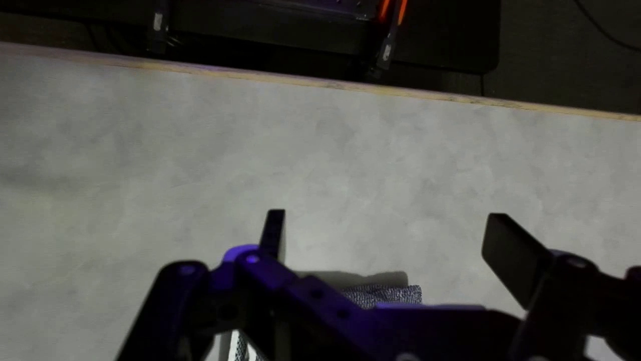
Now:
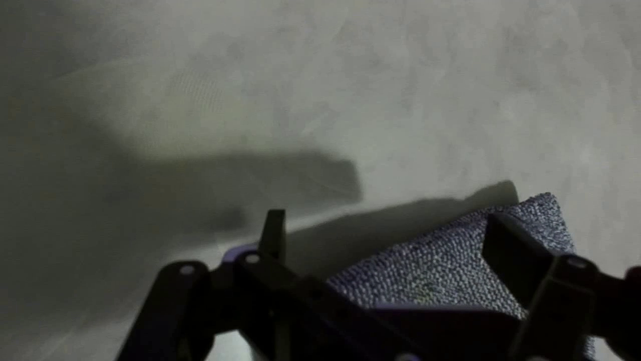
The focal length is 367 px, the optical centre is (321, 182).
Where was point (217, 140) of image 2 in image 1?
[231, 223]
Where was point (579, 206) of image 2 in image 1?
[460, 298]
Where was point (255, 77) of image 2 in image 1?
[256, 196]
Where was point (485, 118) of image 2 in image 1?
[393, 231]
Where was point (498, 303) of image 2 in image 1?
hidden
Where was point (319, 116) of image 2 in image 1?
[285, 218]
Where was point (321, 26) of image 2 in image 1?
[297, 173]
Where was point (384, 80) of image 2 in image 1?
[328, 204]
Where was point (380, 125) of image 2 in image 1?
[320, 227]
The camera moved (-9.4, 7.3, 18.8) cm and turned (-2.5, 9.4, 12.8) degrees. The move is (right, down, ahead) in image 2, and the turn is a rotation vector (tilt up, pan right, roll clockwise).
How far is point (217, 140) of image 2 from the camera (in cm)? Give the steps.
Same point in image 1: (231, 223)
Lens distortion: small
Corrected for the turn = (231, 223) rotated by (2.5, -9.4, -12.8) degrees = (175, 235)
Shift in y = 235 - 140 = 95 px
Pixels from centre = 235 - 182 = 53 px
Depth = (focal length × move down - pixels from centre × move ahead) / shift = (367 × 7.3 - 53 × 18.8) / 95 = (2679.1 - 996.4) / 95 = 1682.7 / 95 = 17.7 cm
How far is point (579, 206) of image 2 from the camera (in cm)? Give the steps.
Same point in image 1: (460, 298)
Lens distortion: small
Corrected for the turn = (460, 298) rotated by (2.5, -9.4, -12.8) degrees = (413, 250)
Shift in x = 413 - 579 = -166 px
Pixels from centre = 413 - 321 = 92 px
Depth = (focal length × move right - pixels from centre × move ahead) / shift = (367 × (-9.4) - 92 × 18.8) / (-166) = (-3449.8 - 1729.6) / (-166) = -5179.4 / (-166) = 31.2 cm
